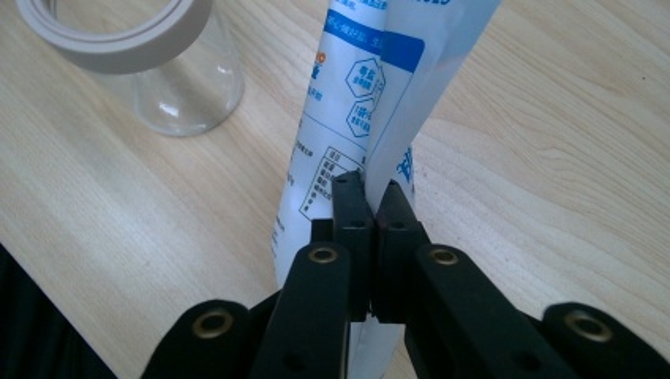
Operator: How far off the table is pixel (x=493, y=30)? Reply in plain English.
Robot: Pixel (x=493, y=30) is 0 millimeters above the table.
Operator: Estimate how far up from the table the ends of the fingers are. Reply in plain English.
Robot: The fingertips are 106 millimeters off the table.
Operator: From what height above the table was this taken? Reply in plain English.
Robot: The camera is 217 millimeters above the table.
